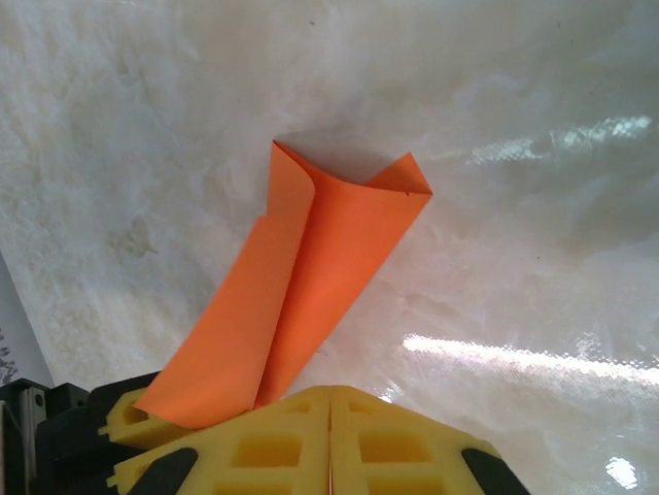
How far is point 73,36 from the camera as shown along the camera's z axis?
10.03 inches

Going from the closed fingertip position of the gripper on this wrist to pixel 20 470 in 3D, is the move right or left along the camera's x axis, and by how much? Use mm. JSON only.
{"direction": "left", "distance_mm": 93}

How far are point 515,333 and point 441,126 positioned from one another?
0.069 metres

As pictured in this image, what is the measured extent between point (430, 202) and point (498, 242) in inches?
0.98

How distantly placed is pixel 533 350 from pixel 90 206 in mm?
331

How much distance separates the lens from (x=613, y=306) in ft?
0.353

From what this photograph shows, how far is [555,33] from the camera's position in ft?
0.321

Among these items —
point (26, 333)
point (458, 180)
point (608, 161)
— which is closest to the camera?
point (608, 161)

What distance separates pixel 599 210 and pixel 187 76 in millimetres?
181

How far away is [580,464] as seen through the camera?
0.414 feet

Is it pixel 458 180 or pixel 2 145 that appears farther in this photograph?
pixel 2 145

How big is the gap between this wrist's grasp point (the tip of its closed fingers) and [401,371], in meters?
0.076

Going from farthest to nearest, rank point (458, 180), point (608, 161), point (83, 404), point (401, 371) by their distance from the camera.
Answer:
point (83, 404), point (401, 371), point (458, 180), point (608, 161)

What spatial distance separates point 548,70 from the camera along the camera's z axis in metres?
0.101

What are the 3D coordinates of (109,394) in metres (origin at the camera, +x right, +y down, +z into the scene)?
(-0.099, 0.064, 0.181)

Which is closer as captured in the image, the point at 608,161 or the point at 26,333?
the point at 608,161

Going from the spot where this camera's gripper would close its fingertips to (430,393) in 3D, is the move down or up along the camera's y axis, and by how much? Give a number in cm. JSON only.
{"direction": "down", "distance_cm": 1.9}

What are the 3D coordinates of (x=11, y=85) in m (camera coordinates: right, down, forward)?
(-0.282, -0.148, 0.355)

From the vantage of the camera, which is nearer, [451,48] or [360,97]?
[451,48]

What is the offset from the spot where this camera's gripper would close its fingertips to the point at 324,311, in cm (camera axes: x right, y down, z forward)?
(-0.3, -1.2, 6.5)

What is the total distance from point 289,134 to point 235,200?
0.052 meters

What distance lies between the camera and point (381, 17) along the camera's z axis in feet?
0.409

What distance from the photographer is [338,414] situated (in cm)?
7.5

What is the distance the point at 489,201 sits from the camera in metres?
0.120

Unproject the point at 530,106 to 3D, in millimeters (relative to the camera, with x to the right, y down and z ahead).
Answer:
(53, -38, 106)

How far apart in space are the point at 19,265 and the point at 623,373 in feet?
2.261

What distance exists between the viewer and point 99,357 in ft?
1.446
